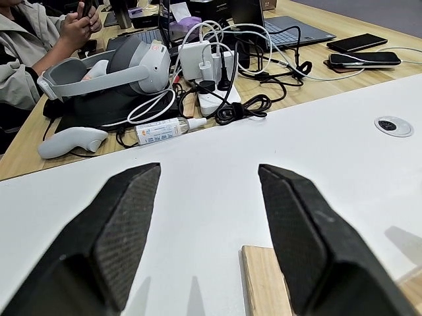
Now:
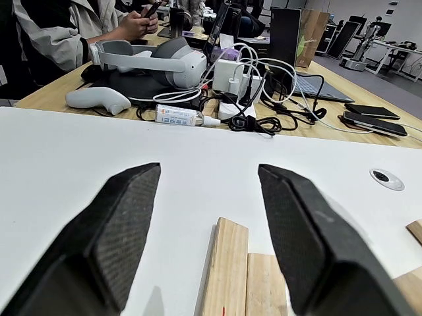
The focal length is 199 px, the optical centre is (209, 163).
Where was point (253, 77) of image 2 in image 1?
[224, 54]
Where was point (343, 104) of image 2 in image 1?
[324, 44]
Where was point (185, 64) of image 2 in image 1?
[147, 68]
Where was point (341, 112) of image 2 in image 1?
[326, 55]
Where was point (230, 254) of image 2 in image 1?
[266, 285]
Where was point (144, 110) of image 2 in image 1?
[124, 133]
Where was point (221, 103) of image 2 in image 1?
[199, 95]
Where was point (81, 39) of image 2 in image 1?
[26, 69]
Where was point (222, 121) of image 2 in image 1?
[207, 117]
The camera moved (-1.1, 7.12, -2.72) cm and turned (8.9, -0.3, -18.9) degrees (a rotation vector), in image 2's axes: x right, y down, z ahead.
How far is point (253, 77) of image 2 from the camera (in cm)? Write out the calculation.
In image 1: (224, 54)
Lens distortion: small
Without the rotation = (224, 54) rotated by (-8.9, 0.3, 18.9) degrees = (251, 101)
Disparity in y = 101 - 77 = 24 px
Pixels from centre = 101 - 163 = -62 px
Depth = (focal length * move down - pixels from centre * move ahead) / disparity = (199 * 7.12 - (-62) * (-2.72)) / 24 = (1416.88 - 168.64) / 24 = 1248.24 / 24 = 52.0 cm
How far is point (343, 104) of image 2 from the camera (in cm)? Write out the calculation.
In image 1: (324, 44)
Lens distortion: small
Without the rotation = (324, 44) rotated by (-8.9, 0.3, 18.9) degrees = (344, 122)
Disparity in y = 122 - 104 = 18 px
Pixels from centre = 122 - 163 = -41 px
Depth = (focal length * move down - pixels from centre * move ahead) / disparity = (199 * 7.12 - (-41) * (-2.72)) / 18 = (1416.88 - 111.52) / 18 = 1305.36 / 18 = 72.5 cm
